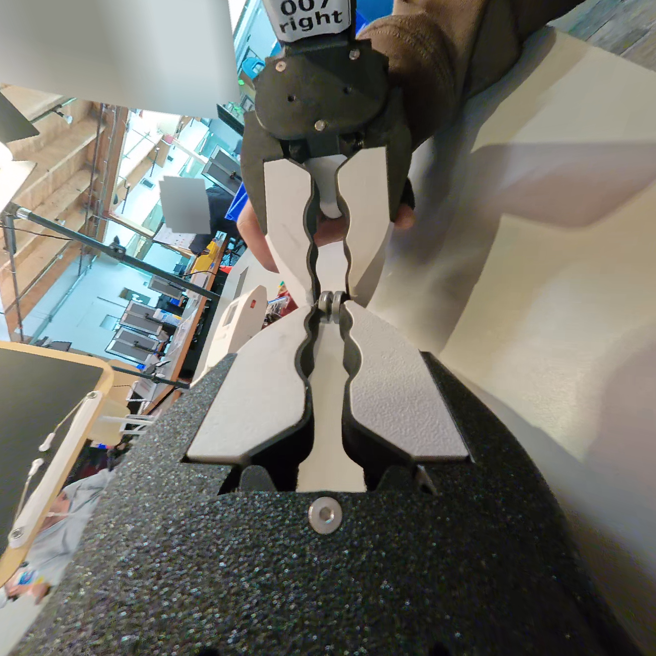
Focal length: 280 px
The spot at pixel (401,46) is farther from the camera than the spot at pixel (300,408) by 11.2 cm.
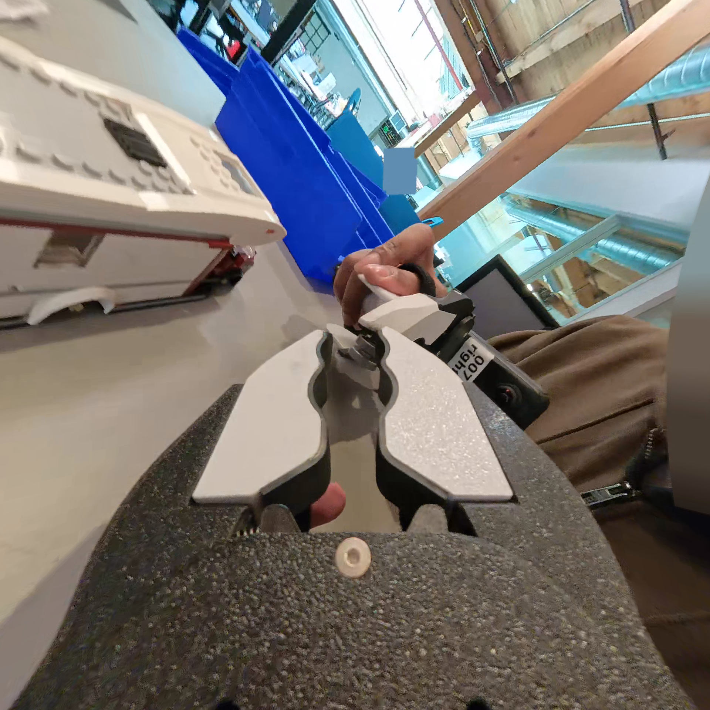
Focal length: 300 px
The spot at pixel (696,560) is farther from the camera than the spot at pixel (257,443) by 12.1 cm.
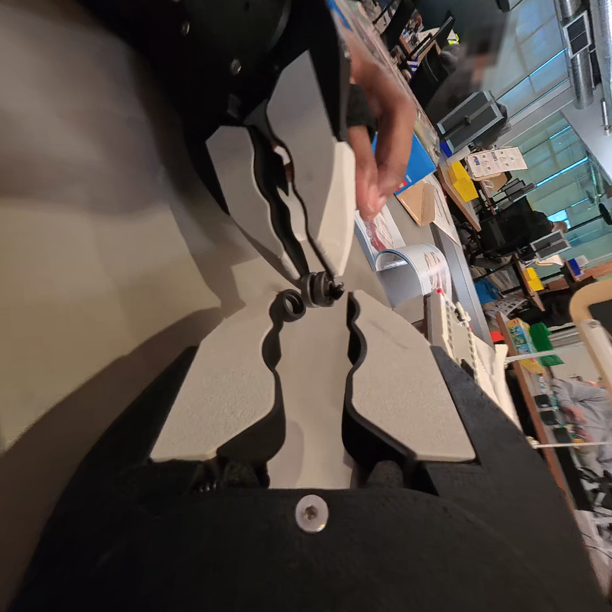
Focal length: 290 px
The spot at pixel (523,396) is farther from the camera than the spot at pixel (341,30) by 126.0 cm.
